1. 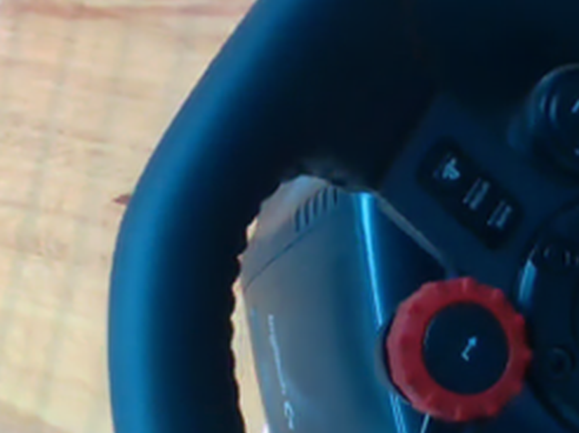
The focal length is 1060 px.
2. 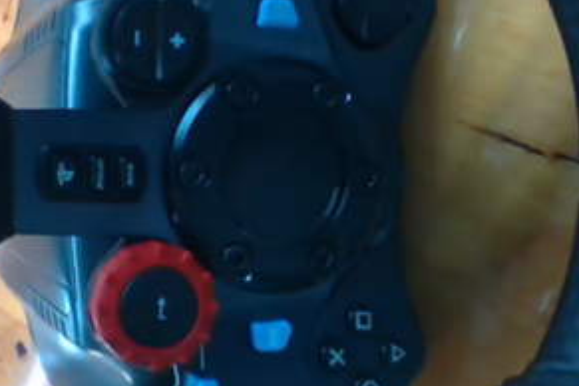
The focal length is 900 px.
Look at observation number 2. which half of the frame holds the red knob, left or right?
left
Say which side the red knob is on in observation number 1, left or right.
right
